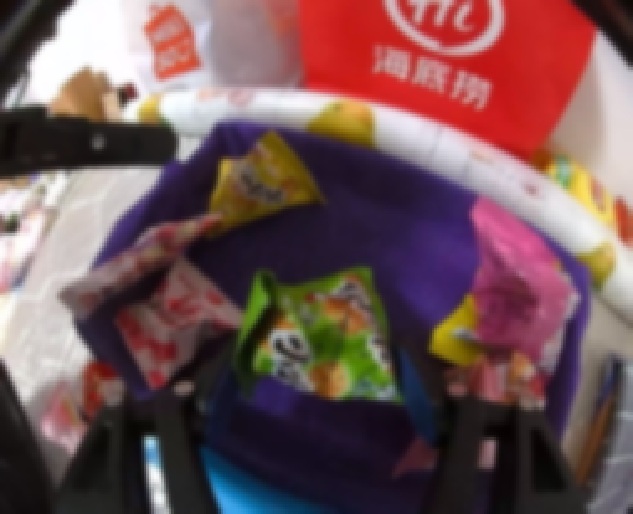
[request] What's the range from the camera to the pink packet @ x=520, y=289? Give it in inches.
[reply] 4.0
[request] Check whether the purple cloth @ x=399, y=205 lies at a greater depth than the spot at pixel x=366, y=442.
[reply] yes
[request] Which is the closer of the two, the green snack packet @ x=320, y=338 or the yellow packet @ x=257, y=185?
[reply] green snack packet
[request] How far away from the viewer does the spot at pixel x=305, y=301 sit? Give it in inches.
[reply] 4.0
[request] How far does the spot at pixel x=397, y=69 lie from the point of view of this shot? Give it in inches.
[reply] 6.1
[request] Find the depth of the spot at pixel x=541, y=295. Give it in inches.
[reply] 3.7
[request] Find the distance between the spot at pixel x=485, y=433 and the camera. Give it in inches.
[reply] 2.1
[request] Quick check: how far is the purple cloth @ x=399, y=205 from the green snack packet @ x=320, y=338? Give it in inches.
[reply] 4.9
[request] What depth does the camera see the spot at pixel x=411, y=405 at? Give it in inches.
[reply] 3.0
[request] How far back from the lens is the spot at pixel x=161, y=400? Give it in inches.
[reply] 2.4
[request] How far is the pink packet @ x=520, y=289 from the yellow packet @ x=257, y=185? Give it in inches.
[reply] 6.4
